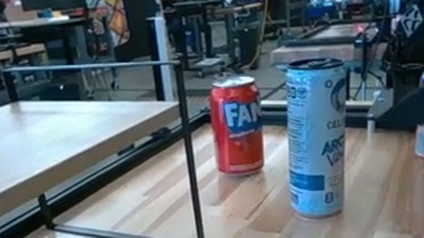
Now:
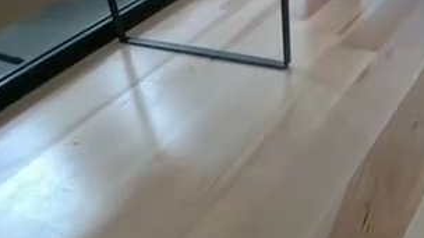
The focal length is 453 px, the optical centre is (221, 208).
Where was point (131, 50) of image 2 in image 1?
[58, 237]
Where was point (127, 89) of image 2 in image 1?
out of view
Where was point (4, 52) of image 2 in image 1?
out of view
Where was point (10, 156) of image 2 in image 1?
out of view
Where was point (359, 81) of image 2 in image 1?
out of view
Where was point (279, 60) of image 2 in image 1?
out of view
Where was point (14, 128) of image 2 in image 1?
out of view
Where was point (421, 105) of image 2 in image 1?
out of view
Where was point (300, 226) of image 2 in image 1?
out of view
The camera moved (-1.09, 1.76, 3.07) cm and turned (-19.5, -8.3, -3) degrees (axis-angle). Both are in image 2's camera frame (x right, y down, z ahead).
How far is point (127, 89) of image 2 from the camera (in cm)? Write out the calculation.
Match in image 1: out of view, so can't triangulate
Depth by eye ≈ 41.4 cm
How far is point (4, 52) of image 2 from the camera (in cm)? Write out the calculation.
Match in image 1: out of view, so can't triangulate
Depth by eye ≈ 46.7 cm
